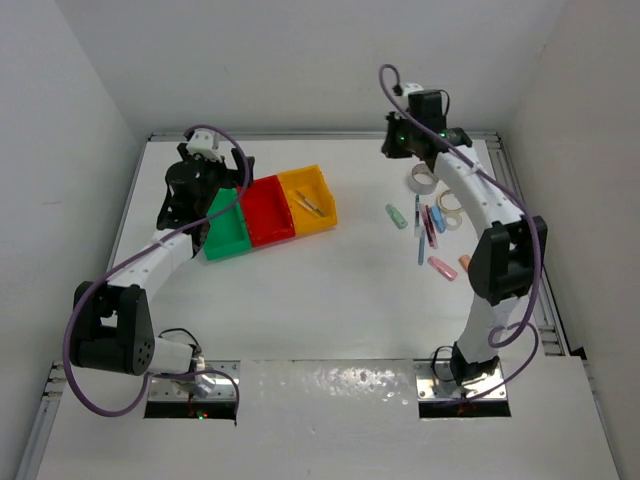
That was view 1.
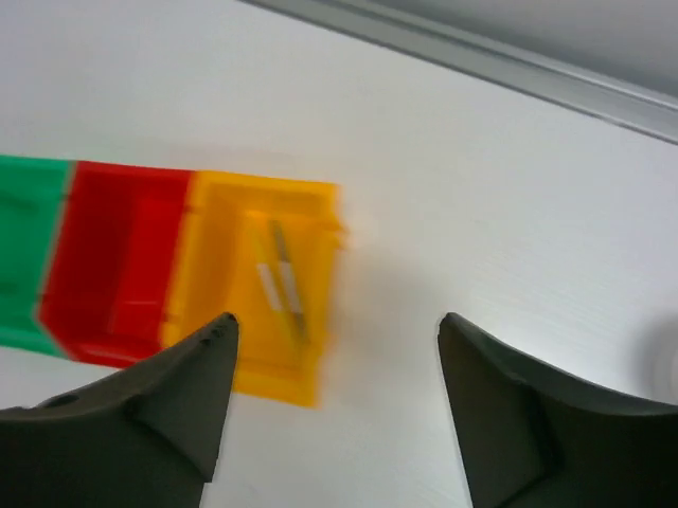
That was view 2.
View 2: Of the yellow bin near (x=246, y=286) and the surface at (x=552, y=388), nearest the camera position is the surface at (x=552, y=388).
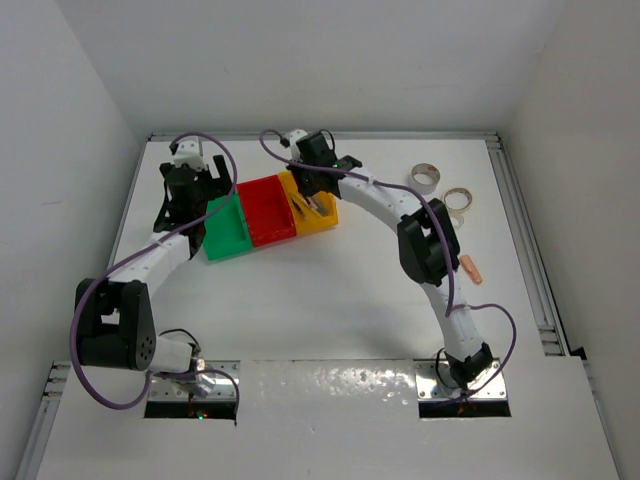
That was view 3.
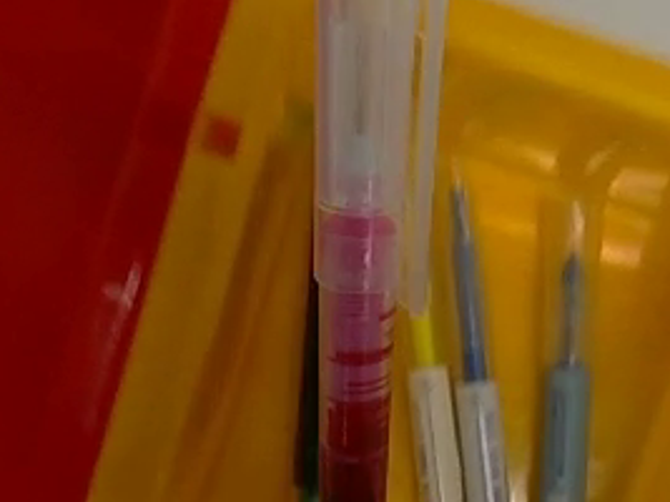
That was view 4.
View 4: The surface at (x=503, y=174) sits 22.8 centimetres from the camera.
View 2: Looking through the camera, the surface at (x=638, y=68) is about 37.6 centimetres away.
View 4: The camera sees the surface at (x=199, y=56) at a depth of 16.0 centimetres.
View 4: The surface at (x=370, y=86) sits 11.7 centimetres from the camera.
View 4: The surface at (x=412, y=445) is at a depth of 22.3 centimetres.
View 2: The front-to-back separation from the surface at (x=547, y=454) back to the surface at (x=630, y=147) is 29.1 centimetres.
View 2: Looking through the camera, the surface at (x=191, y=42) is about 45.6 centimetres away.
